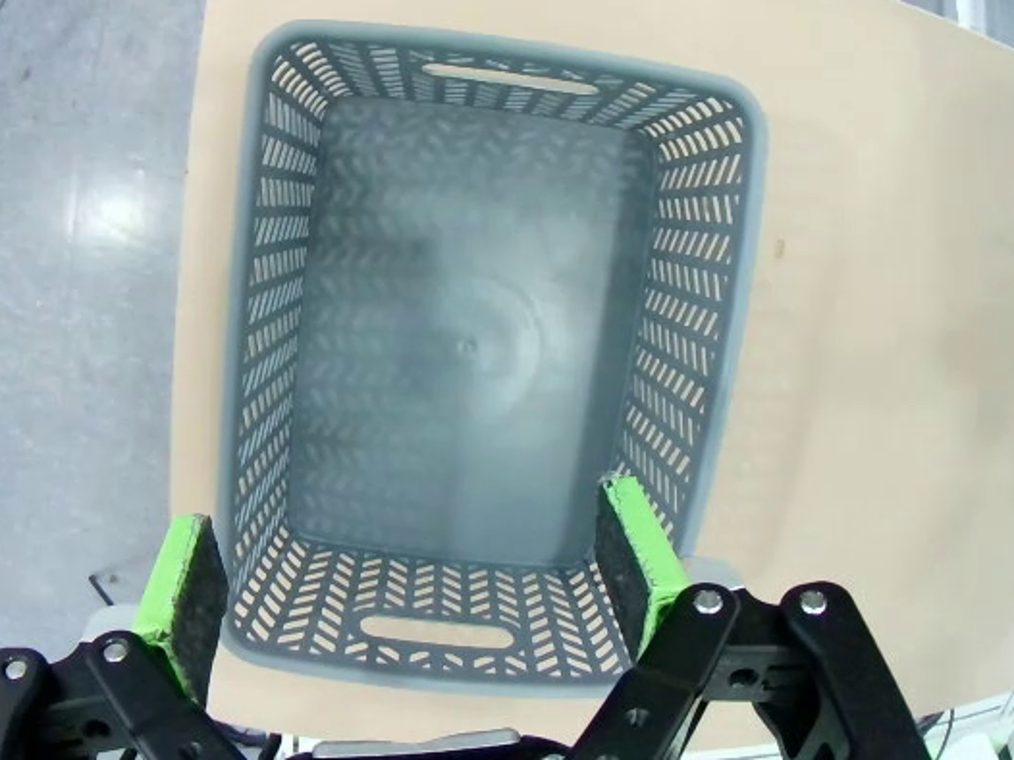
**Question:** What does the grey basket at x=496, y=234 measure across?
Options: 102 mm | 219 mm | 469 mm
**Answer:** 219 mm

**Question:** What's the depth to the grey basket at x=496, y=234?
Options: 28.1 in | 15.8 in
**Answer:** 15.8 in

